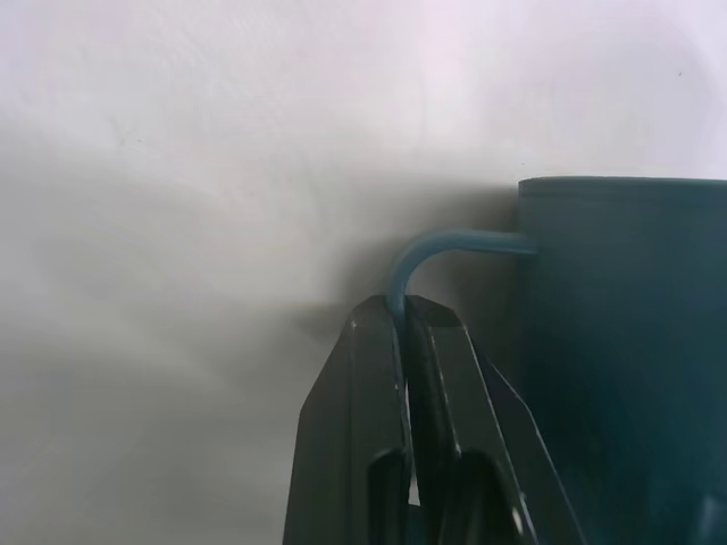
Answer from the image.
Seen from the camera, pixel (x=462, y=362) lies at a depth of 6.9 cm.
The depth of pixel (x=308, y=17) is 9.0 cm.
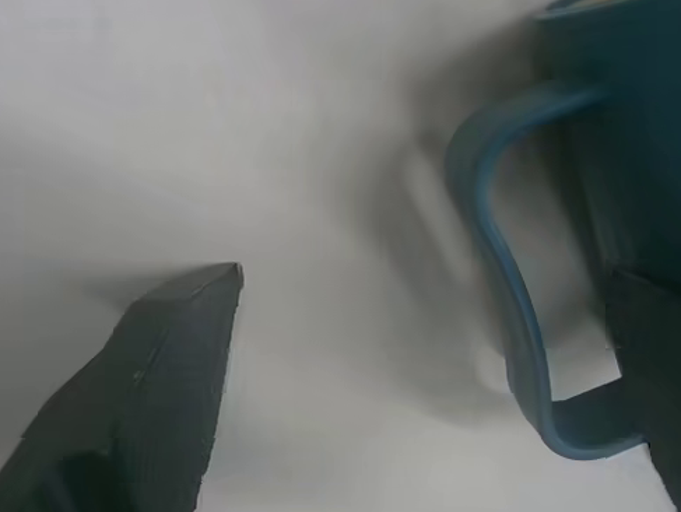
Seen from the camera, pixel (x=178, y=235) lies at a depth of 10.4 cm.
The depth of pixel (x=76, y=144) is 9.6 cm.
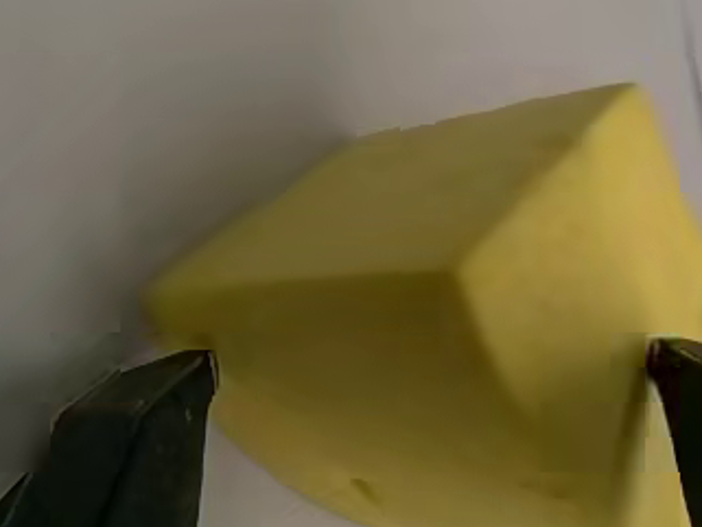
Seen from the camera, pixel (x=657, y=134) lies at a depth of 11.3 cm.
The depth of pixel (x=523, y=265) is 8.6 cm.
